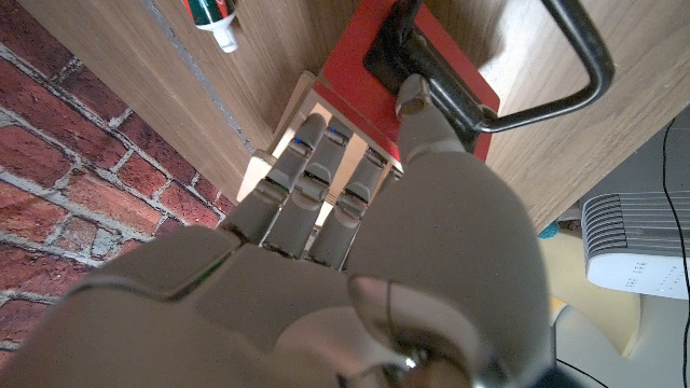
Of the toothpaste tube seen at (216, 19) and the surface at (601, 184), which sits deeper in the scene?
surface at (601, 184)
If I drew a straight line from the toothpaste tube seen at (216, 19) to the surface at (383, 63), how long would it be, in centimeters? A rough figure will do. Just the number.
17
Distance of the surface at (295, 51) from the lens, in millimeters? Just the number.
233
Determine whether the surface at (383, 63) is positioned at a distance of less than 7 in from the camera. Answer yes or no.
Yes
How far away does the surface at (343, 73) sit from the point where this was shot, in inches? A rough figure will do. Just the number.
5
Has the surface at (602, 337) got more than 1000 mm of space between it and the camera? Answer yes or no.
Yes
